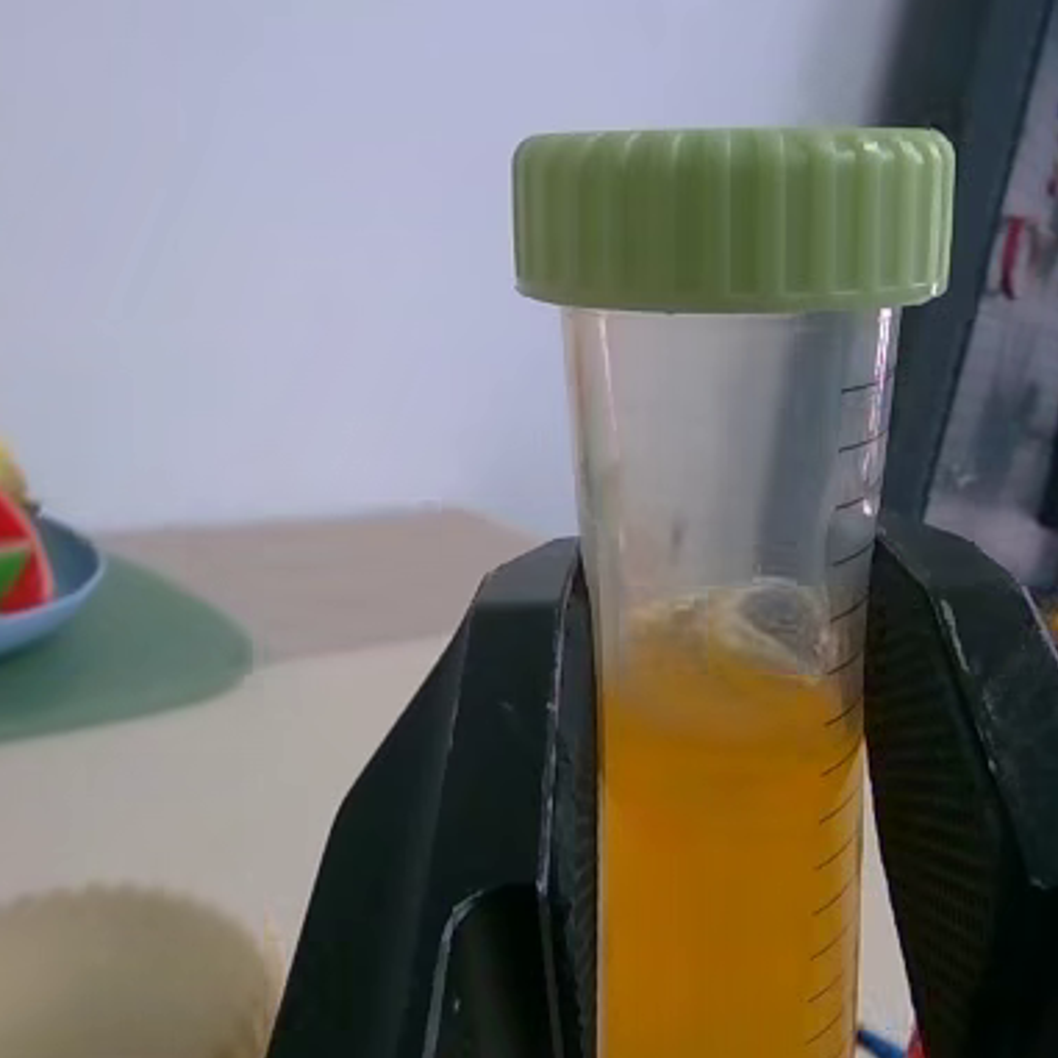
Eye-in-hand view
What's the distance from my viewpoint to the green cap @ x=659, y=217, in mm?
The camera is 73 mm from the green cap @ x=659, y=217.

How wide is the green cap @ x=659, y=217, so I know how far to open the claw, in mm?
I'd say 12 mm.

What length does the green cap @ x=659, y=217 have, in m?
0.031 m, roughly.

